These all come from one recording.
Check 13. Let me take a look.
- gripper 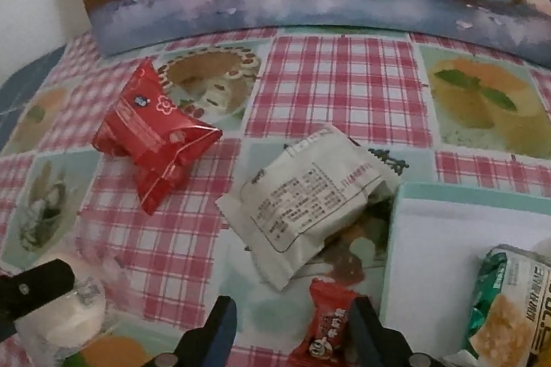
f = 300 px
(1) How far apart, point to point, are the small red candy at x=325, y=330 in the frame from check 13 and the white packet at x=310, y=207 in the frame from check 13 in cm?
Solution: 5.9
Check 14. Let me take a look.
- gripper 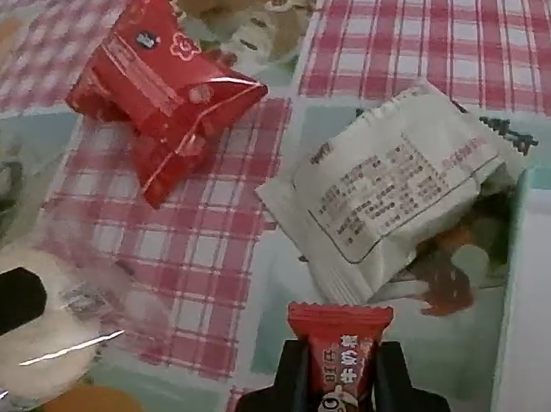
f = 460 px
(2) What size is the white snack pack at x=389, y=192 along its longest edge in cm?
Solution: 8.6
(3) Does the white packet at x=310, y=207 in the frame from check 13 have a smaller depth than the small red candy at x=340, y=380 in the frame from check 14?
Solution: No.
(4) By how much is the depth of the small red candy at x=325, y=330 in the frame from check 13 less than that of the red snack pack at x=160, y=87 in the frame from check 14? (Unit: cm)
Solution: 3.5
